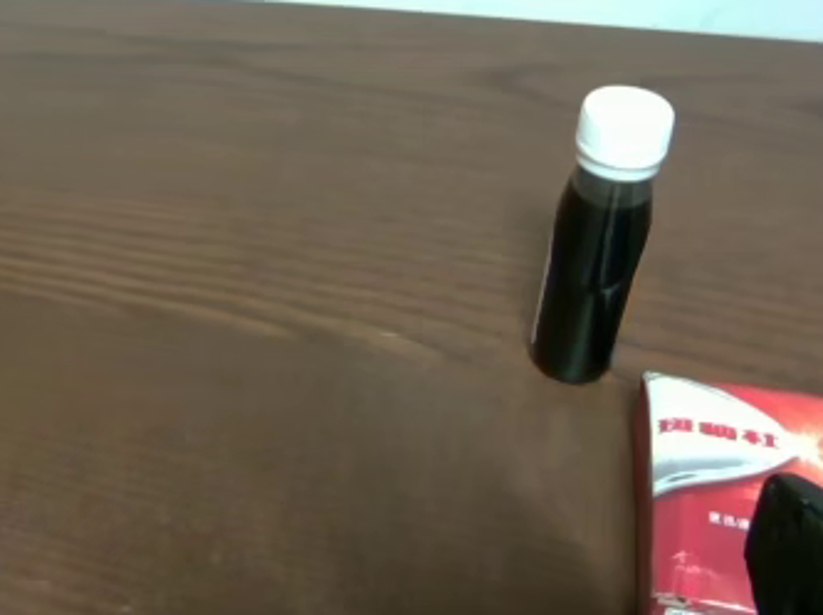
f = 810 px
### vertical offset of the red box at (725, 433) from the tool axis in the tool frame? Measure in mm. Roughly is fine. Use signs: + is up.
-98

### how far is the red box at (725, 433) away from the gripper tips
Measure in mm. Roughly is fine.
205

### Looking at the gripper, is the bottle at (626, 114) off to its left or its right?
right

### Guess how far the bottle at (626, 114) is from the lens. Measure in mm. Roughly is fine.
253

